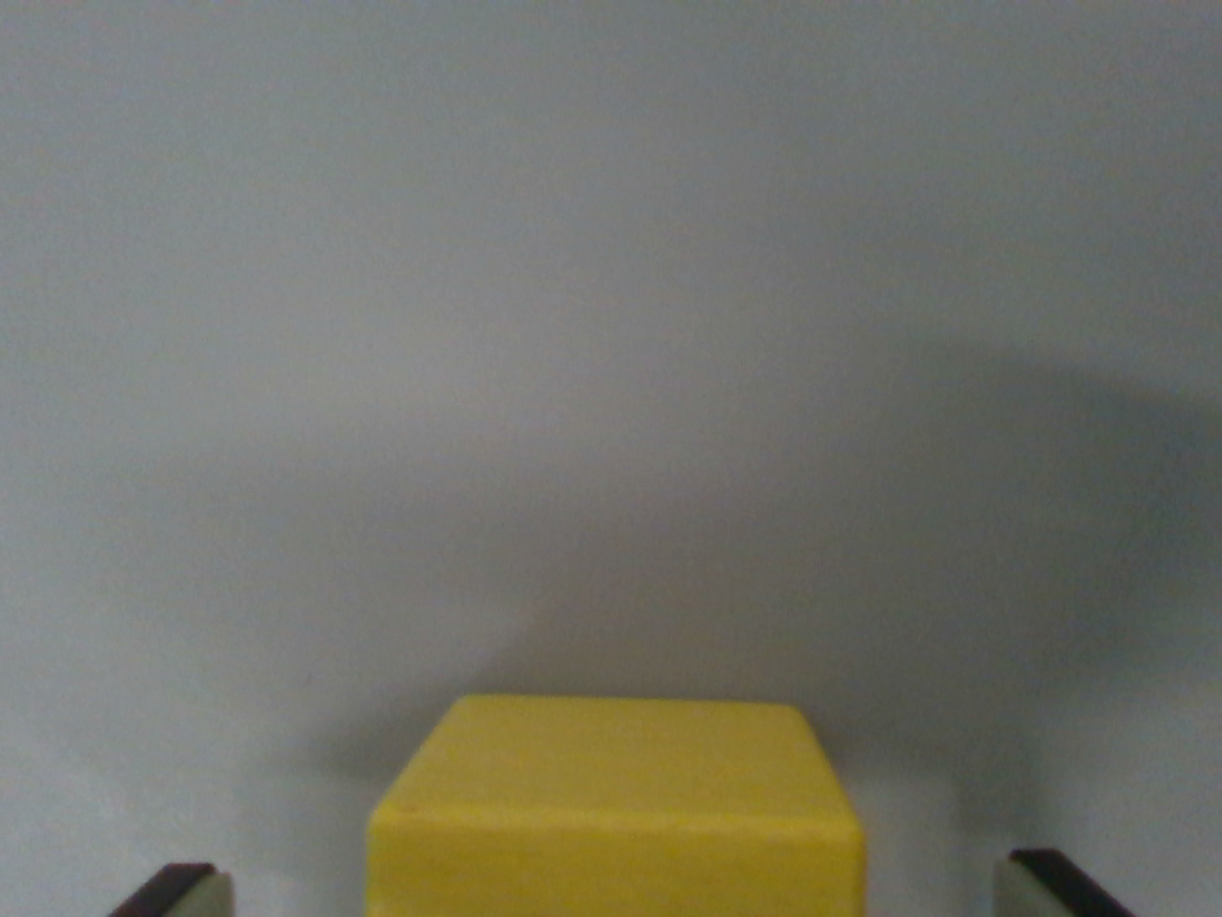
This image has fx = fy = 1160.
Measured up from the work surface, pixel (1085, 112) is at 0 inches.
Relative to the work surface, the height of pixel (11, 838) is 0 inches.
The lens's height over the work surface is 6 inches.
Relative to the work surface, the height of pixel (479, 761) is 1 inch.
